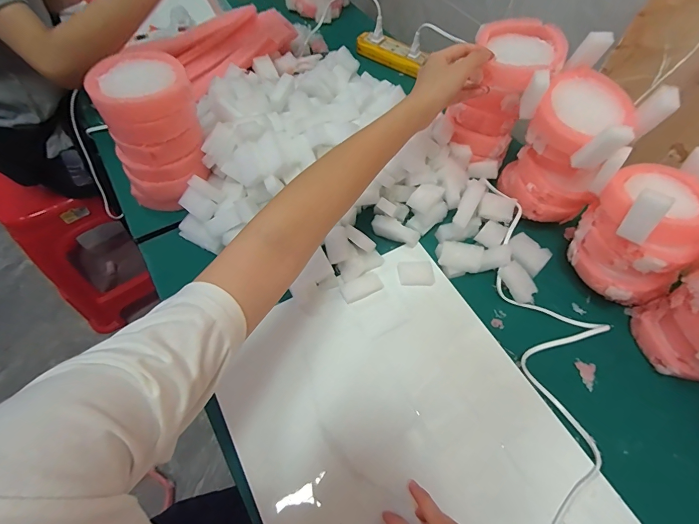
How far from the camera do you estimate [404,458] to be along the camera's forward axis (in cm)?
36.0

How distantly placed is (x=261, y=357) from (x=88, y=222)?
788 mm

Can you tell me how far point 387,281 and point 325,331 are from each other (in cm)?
9.9

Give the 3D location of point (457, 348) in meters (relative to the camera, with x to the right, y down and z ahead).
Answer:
(0.123, 0.098, 0.414)

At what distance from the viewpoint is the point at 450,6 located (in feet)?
2.547

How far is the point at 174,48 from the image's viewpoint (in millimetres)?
587

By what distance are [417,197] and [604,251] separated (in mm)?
222

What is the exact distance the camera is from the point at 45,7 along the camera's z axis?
0.679 metres

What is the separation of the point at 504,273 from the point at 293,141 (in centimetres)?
31.4

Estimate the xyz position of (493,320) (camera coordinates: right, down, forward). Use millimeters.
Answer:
(175, 70, 442)

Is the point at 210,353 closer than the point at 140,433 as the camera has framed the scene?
No

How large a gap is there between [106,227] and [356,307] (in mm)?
1306

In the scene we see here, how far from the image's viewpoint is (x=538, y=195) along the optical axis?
473 mm

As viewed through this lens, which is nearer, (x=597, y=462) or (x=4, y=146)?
(x=597, y=462)

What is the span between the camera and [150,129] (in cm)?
40.5

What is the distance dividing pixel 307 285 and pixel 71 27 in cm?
48.9

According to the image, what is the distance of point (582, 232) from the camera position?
444mm

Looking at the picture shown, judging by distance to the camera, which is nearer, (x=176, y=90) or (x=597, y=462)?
(x=597, y=462)

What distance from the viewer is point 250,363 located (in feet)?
1.294

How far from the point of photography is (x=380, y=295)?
447 millimetres

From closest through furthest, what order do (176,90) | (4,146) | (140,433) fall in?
(140,433)
(176,90)
(4,146)

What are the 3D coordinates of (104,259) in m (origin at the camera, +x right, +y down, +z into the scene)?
(-0.894, -0.010, 1.334)

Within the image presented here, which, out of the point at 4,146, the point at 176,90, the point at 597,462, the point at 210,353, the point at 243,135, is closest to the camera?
the point at 210,353
